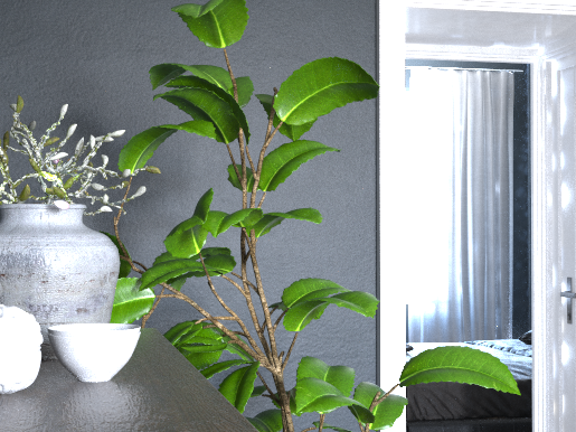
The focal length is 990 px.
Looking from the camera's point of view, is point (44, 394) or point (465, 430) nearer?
point (44, 394)

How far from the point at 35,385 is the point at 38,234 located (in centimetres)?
30

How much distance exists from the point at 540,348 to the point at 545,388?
0.19m

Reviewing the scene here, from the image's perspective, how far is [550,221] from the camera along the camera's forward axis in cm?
462

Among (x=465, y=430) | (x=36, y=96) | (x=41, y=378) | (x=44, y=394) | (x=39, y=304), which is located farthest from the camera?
(x=465, y=430)

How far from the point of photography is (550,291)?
461 cm

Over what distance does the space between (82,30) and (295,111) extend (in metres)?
1.29

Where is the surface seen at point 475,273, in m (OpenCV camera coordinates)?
(1.59, 0.49, 8.44)

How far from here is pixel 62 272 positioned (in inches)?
56.7

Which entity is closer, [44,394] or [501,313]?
[44,394]

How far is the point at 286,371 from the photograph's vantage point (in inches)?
134

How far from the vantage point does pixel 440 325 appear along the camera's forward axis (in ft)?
27.3

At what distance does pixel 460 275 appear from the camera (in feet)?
27.6

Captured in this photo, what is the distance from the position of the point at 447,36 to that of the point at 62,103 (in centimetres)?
184

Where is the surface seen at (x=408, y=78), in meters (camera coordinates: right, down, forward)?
(1.04, -1.18, 8.58)

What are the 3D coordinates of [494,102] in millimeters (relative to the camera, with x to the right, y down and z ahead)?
(1774, -973, 8545)

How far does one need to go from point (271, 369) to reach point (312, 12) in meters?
1.58

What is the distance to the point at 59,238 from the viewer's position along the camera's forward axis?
146cm

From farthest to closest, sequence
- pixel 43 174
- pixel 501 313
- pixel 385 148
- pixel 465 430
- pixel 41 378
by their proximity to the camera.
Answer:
1. pixel 501 313
2. pixel 465 430
3. pixel 385 148
4. pixel 43 174
5. pixel 41 378

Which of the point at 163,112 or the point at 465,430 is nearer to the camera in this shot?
the point at 163,112

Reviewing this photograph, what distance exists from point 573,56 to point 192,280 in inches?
84.5

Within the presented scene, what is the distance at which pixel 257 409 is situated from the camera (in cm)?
339

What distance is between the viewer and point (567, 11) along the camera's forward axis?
366 cm
